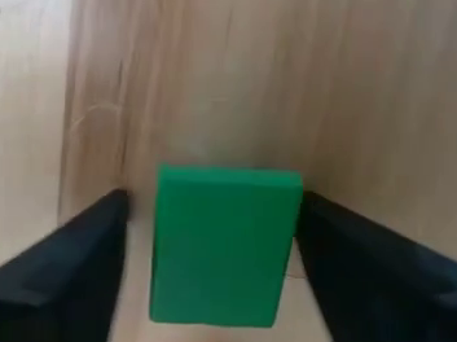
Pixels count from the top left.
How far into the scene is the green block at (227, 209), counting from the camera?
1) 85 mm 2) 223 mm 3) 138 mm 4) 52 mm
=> 1)
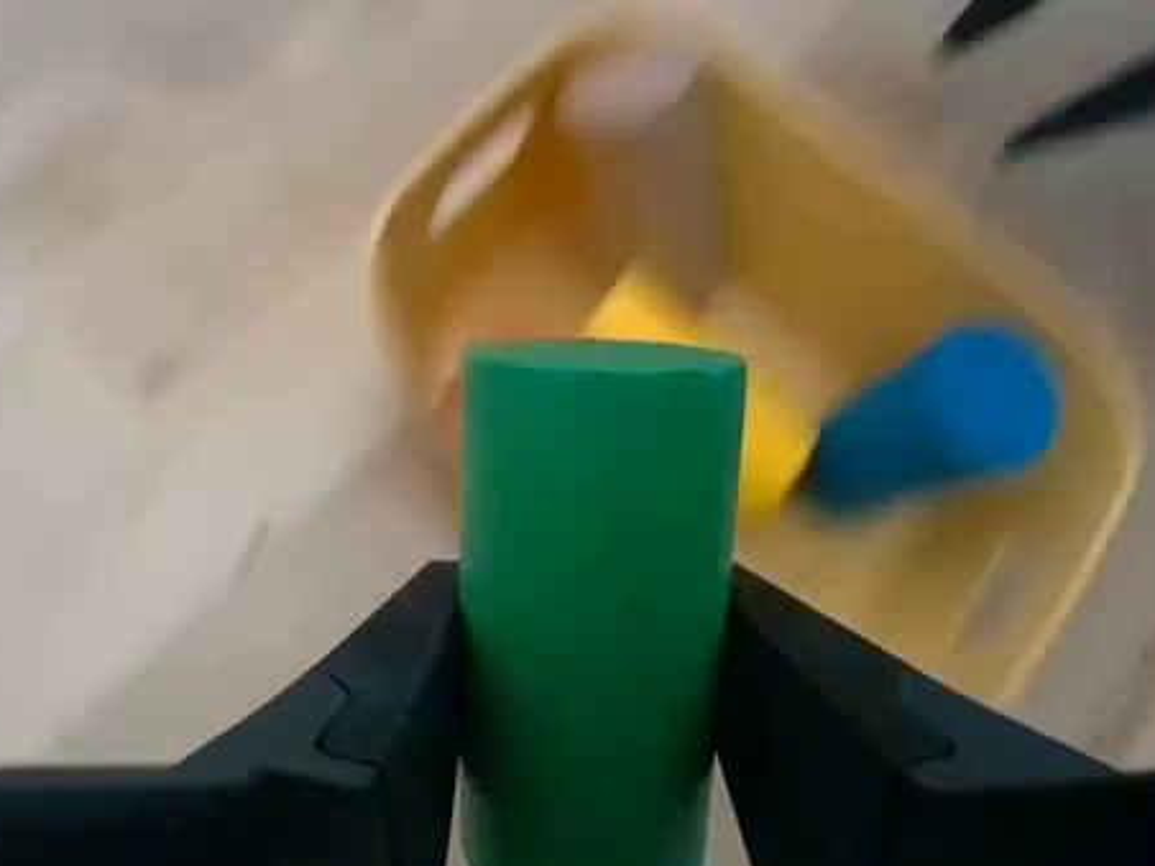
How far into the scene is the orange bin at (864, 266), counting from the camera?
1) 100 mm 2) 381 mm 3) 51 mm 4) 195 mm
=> 4)
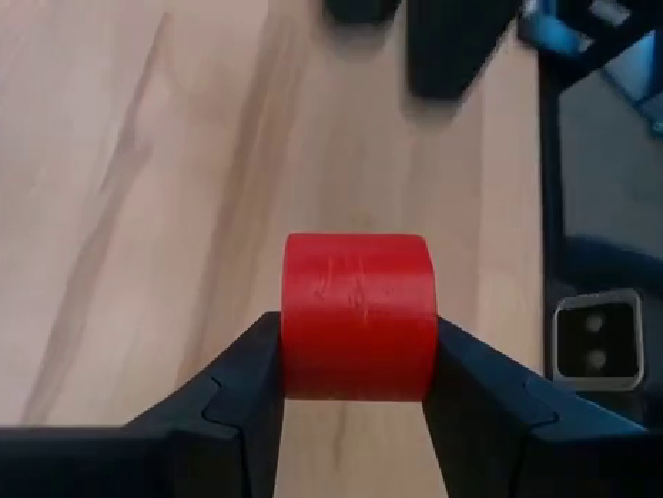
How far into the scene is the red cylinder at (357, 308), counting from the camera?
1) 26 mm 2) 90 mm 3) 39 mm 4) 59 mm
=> 2)
